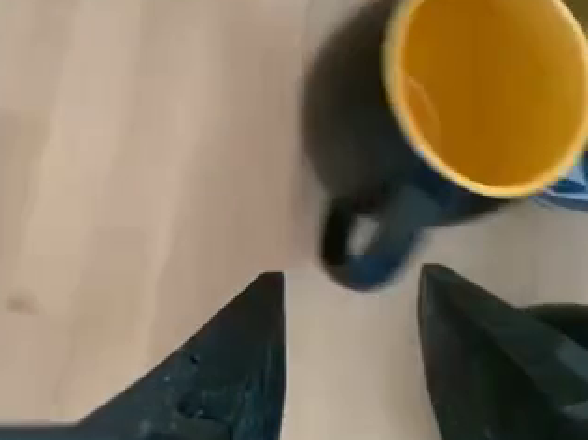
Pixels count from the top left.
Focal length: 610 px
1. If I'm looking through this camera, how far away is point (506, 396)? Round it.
approx. 7cm
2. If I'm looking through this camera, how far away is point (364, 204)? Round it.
approx. 25cm
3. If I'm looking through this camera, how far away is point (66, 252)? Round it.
approx. 41cm
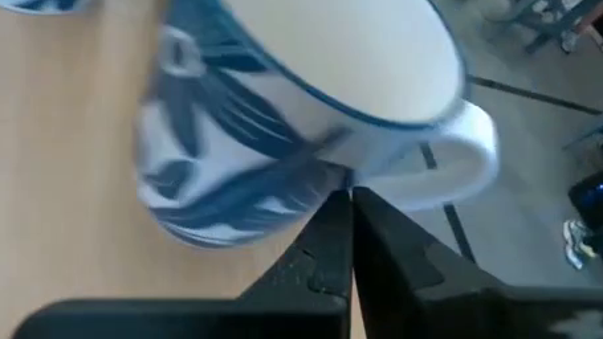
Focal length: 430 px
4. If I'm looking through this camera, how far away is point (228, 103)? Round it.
approx. 9cm
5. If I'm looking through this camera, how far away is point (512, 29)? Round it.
approx. 342cm
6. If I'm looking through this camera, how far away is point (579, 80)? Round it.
approx. 363cm
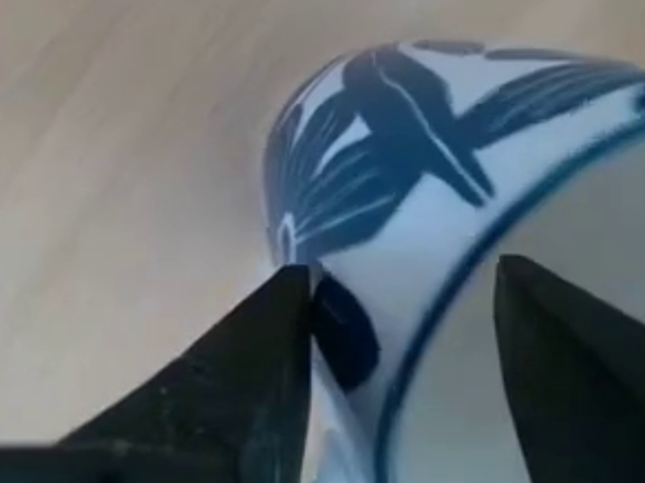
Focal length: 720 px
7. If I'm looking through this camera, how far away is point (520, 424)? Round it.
approx. 9cm
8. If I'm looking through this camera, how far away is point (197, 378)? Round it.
approx. 7cm
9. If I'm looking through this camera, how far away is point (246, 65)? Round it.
approx. 32cm
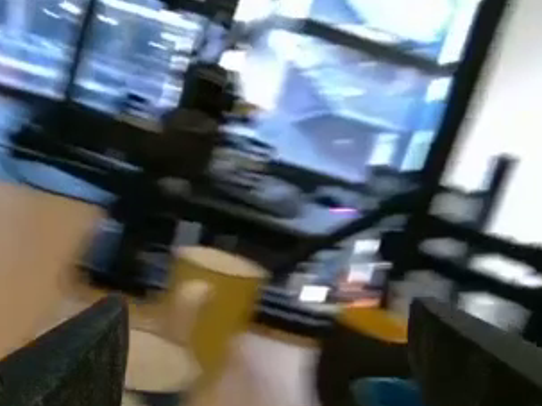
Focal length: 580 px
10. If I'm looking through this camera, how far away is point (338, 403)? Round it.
approx. 57cm
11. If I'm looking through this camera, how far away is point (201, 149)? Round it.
approx. 61cm
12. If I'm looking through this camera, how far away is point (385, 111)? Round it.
approx. 396cm
